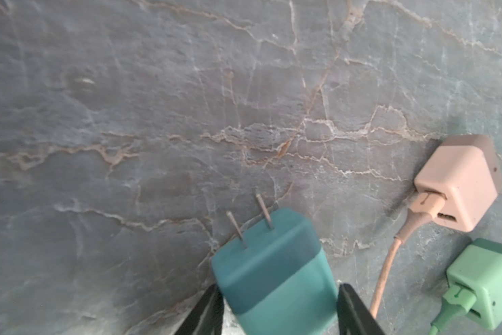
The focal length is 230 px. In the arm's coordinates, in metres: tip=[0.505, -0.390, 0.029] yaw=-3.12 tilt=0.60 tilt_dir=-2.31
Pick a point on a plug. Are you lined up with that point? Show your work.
Plug: at (461, 172)
Spot straight below the gripper: (275, 300)
Error right in the picture ≈ 0.116 m
Error up in the picture ≈ 0.047 m
Picture right, in the arm's axes = (cos(yaw), sin(yaw)) = (cos(-3.12), sin(-3.12)) = (-1.000, -0.022)
Picture up, in the arm's axes = (-sin(yaw), cos(yaw)) = (0.022, -1.000)
Move = error right · picture right + error up · picture up = 0.116 · (-1.000, -0.022) + 0.047 · (0.022, -1.000) = (-0.115, -0.050) m
Goal = tip + move = (0.505, -0.390) + (-0.115, -0.050) = (0.390, -0.440) m
Distance to move = √((-0.115)² + (-0.050)²) = 0.125 m
Lined up (within 0.02 m)? 0.125 ≥ 0.02, so no
